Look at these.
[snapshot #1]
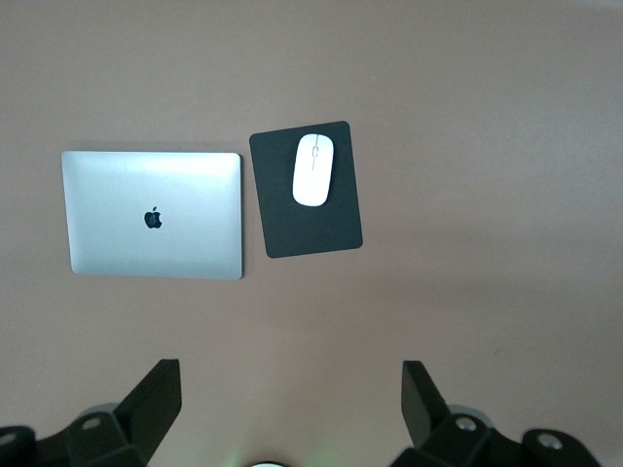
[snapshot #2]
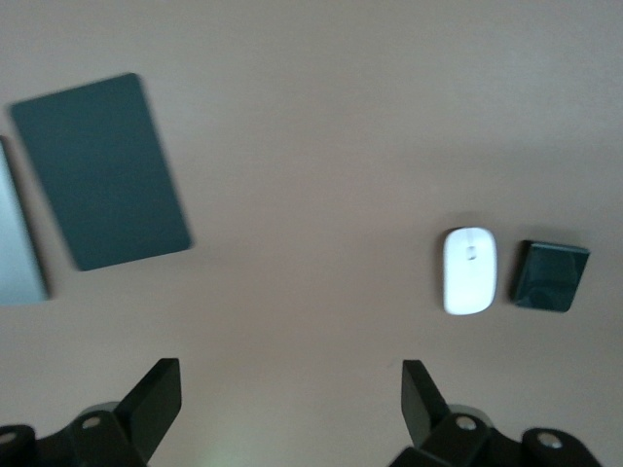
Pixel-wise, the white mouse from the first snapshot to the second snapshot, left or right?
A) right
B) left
A
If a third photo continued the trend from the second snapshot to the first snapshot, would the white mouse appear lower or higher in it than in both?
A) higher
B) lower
A
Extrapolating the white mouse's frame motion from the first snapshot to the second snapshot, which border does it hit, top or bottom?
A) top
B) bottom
B
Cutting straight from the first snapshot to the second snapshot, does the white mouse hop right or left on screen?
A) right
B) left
A
